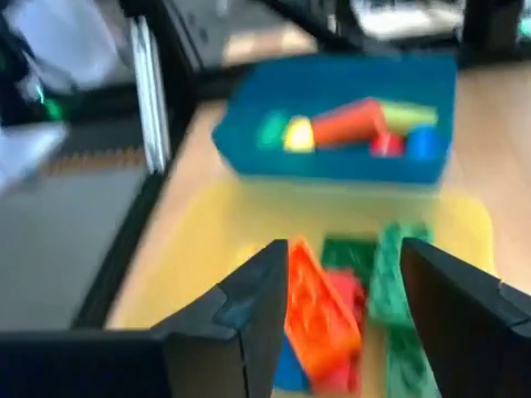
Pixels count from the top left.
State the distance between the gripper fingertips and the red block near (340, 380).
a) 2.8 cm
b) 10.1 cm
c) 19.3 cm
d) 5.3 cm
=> b)
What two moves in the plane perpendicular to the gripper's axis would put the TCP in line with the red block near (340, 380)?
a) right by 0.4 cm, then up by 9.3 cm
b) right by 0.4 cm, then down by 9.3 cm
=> b)
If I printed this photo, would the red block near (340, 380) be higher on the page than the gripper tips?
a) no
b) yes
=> a)
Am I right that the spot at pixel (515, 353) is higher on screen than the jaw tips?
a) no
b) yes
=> a)
